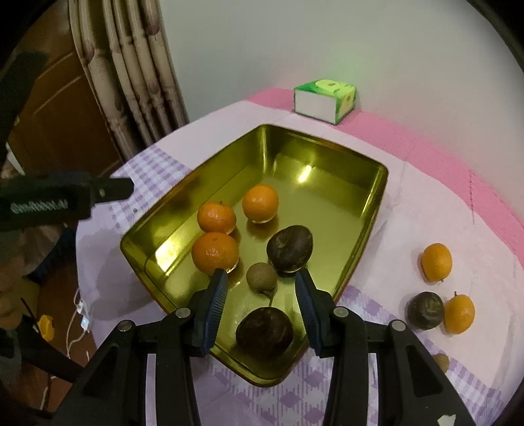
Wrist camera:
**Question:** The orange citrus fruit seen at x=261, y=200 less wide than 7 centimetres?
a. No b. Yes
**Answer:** b

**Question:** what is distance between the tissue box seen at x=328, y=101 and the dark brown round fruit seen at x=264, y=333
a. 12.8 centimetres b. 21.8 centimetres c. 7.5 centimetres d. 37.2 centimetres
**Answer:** d

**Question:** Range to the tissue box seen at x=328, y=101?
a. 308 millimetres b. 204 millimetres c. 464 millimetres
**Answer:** a

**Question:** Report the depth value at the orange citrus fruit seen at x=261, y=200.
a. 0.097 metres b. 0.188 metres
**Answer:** b

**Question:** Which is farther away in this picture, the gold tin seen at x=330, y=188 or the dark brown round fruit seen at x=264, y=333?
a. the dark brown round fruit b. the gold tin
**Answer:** b

